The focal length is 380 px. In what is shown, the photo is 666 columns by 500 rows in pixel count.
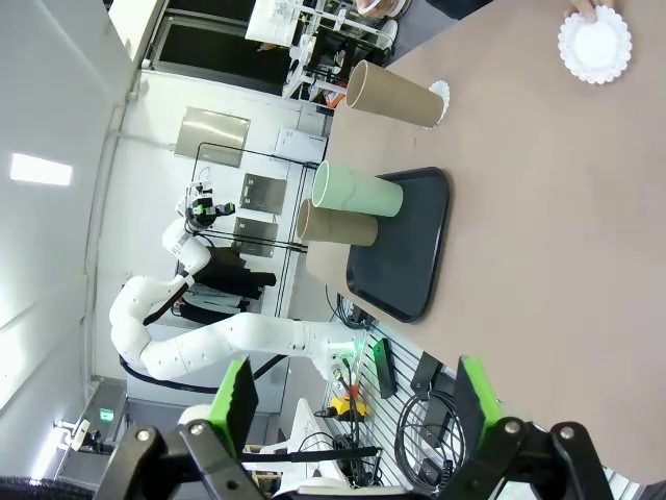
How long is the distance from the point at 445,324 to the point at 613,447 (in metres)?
0.311

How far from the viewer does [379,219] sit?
787 mm

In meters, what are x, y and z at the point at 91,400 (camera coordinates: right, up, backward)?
(-3.182, -1.835, -3.893)

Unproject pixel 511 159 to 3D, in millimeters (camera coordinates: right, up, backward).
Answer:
(236, 133, -445)

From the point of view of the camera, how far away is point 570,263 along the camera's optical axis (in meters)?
0.342

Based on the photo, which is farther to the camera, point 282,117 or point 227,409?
point 282,117

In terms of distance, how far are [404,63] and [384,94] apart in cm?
30.2

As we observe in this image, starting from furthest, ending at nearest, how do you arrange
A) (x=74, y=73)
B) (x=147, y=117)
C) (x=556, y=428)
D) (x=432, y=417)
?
(x=147, y=117)
(x=74, y=73)
(x=432, y=417)
(x=556, y=428)

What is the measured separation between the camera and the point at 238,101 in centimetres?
425.3

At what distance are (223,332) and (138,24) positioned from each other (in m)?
4.492

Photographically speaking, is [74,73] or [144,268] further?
[144,268]

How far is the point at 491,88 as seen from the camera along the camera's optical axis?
0.490 metres

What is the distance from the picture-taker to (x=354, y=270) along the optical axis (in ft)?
2.850

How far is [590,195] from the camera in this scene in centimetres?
32.4

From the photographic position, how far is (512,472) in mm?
86

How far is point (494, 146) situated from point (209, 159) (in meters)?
4.296

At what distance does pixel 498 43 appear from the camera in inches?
18.59

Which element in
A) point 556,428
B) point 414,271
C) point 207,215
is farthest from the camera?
point 207,215

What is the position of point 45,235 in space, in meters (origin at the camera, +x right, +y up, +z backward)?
(-2.550, 0.214, -2.578)

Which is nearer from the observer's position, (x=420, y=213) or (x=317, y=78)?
(x=420, y=213)

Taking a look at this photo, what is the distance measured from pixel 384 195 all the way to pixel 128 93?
15.107ft

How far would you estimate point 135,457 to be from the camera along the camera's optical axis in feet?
0.261

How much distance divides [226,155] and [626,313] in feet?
14.868
